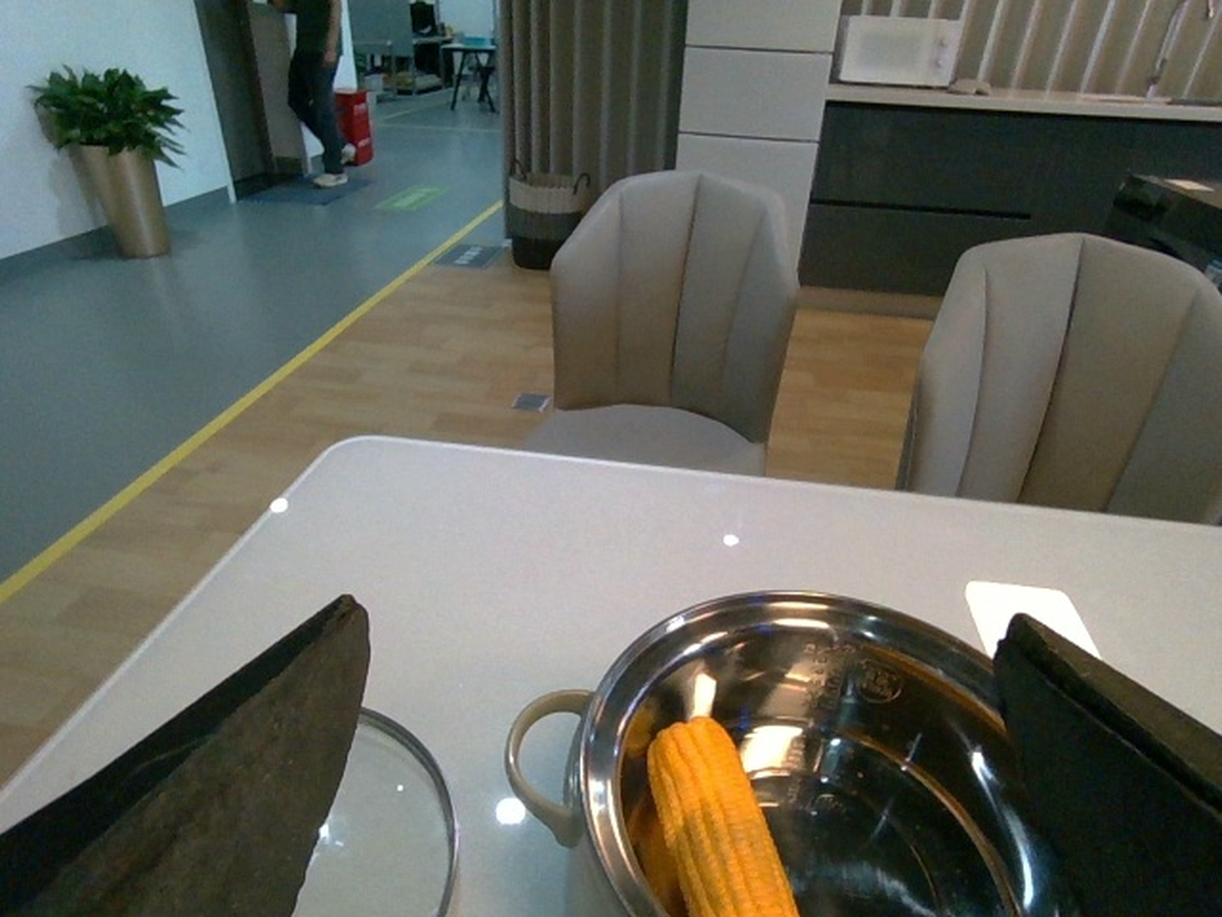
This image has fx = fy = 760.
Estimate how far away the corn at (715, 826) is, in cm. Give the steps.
Physical size ≈ 4.5 cm
Endpoints: (667, 843), (760, 812)
Apparent size = √((760 - 667)² + (843 - 812)²) = 98 px
Depth = focal length · physical size / apparent size = 760 · 4.5 / 98 = 34.9 cm
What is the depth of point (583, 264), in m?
1.466
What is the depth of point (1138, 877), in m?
0.077
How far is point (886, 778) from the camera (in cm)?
41.4
